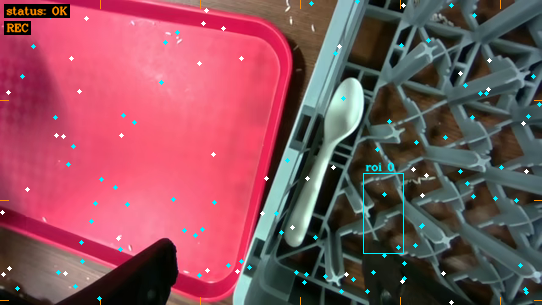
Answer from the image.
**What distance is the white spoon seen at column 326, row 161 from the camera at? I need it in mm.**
236

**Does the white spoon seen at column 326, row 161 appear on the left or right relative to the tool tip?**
right

